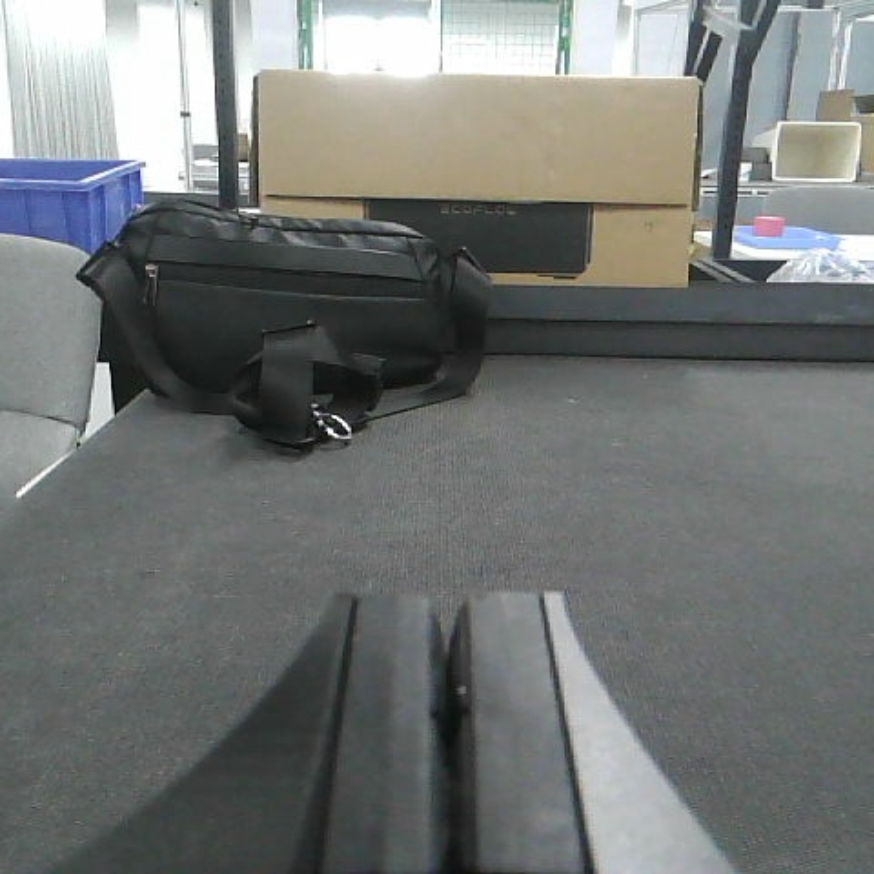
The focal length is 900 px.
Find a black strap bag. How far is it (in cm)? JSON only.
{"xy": [226, 299], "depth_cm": 77.7}
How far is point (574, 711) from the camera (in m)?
0.09
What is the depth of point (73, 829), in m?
0.31
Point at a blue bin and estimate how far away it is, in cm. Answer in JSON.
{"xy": [70, 201], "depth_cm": 143.3}
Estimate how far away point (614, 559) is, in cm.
50.5
